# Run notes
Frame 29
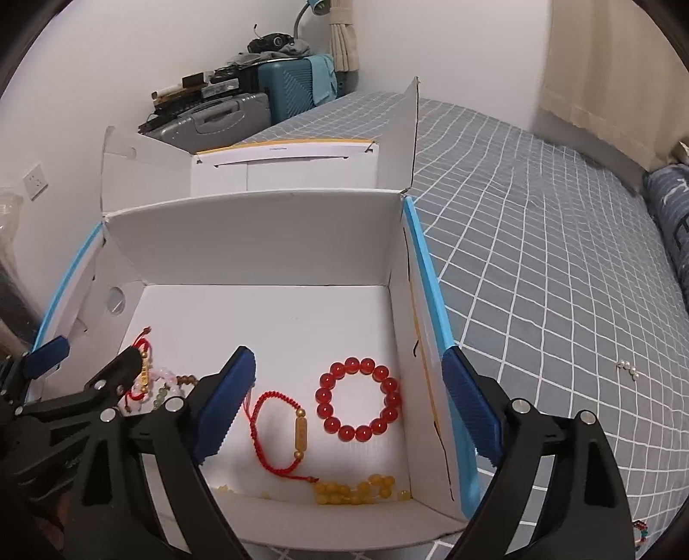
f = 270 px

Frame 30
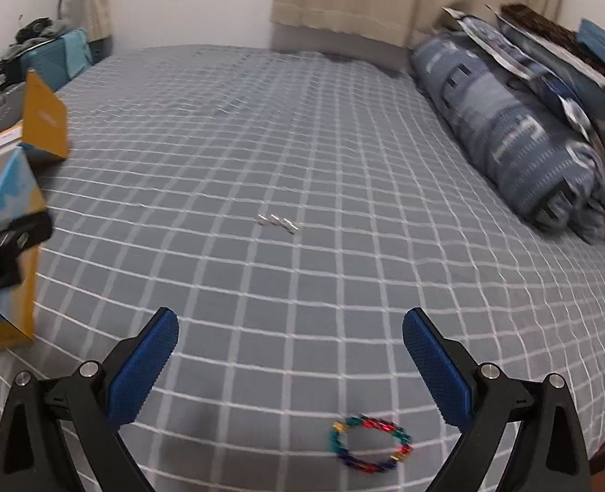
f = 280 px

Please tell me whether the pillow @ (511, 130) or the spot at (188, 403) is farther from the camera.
The pillow @ (511, 130).
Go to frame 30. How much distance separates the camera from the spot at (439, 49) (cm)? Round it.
72 cm.
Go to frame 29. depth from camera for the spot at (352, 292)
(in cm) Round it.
29 cm.
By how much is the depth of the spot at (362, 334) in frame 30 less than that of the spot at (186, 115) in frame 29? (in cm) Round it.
33 cm.
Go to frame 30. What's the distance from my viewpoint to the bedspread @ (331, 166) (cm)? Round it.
47 cm.
